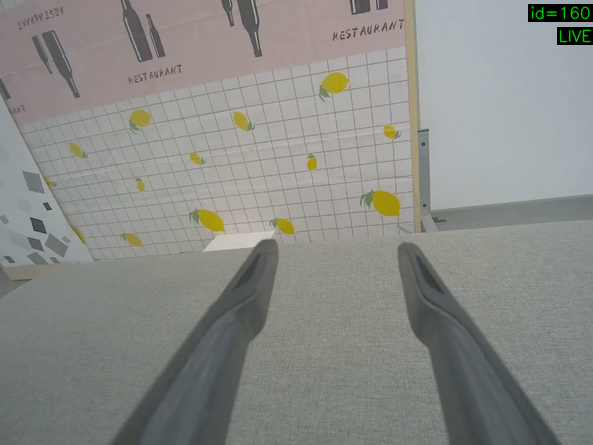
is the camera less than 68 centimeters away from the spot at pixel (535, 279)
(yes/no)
Yes
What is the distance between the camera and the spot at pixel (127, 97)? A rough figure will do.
93 centimeters
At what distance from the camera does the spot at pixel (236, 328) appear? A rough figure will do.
8 centimeters
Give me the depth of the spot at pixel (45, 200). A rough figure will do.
119 centimeters
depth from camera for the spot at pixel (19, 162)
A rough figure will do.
113 centimeters
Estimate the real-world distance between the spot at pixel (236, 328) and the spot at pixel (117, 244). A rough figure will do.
132 centimeters
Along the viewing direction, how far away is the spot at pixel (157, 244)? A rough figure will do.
118 centimeters
